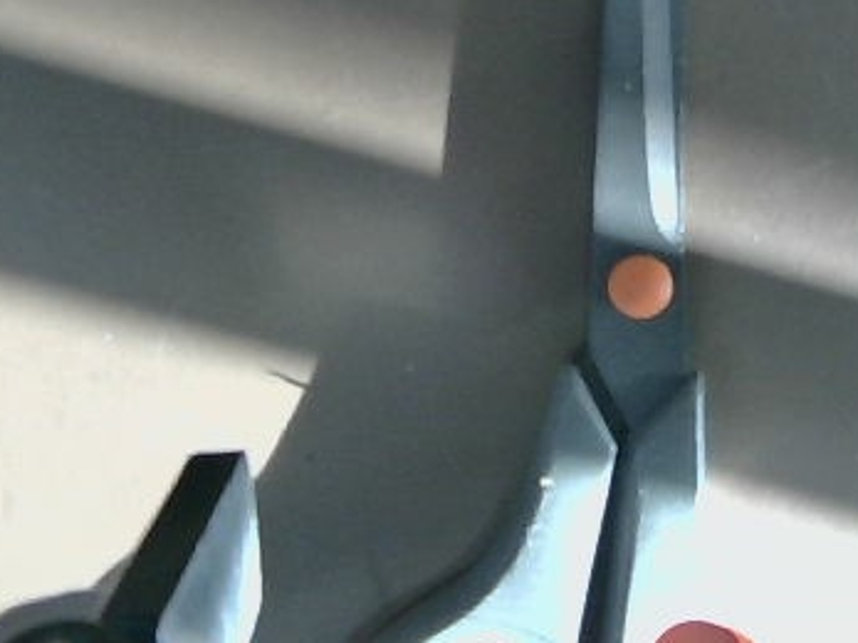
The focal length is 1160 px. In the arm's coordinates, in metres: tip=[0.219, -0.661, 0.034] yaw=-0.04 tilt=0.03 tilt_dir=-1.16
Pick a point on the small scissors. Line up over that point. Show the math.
Small scissors: at (636, 342)
Where the gripper would land: (592, 408)
Offset right in the picture ≈ 0.008 m
Offset up in the picture ≈ 0.010 m
Picture right, in the arm's axes = (cos(yaw), sin(yaw)) = (cos(-0.04), sin(-0.04)) = (0.999, -0.040)
Picture up, in the arm's axes = (-sin(yaw), cos(yaw)) = (0.040, 0.999)
Move = offset right · picture right + offset up · picture up = 0.008 · (0.999, -0.040) + 0.010 · (0.040, 0.999) = (0.008, 0.010) m
Goal = tip + move = (0.219, -0.661) + (0.008, 0.010) = (0.227, -0.651) m
Distance to move = √(0.008² + 0.010²) = 0.013 m
Lined up already (within 0.02 m)? 0.013 < 0.02, so yes
